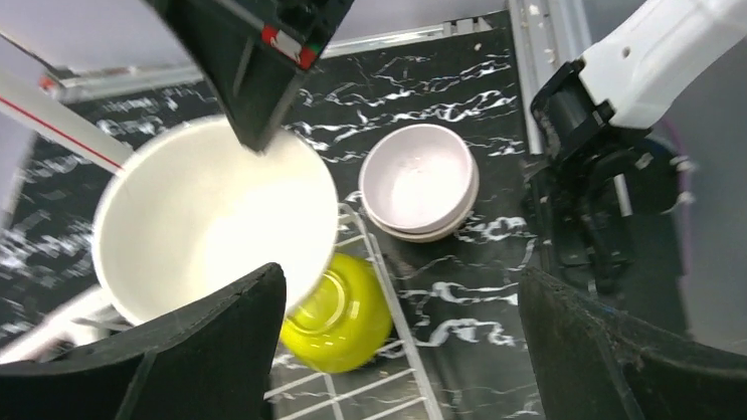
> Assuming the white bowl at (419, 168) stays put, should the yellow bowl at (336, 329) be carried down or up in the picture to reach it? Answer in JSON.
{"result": "up"}
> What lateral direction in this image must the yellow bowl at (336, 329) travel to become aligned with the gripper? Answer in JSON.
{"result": "right"}
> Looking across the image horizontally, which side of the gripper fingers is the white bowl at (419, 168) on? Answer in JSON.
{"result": "right"}
